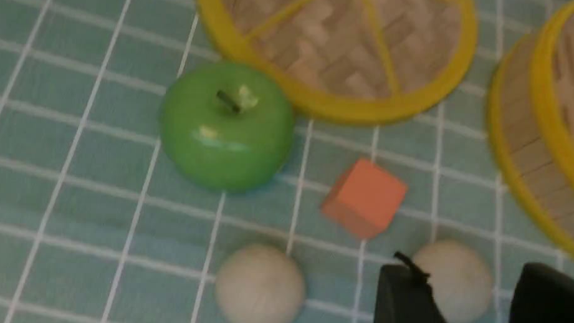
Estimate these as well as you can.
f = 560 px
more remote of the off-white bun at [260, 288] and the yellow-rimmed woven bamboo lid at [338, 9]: the yellow-rimmed woven bamboo lid
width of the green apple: 7.5 cm
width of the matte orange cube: 3.9 cm
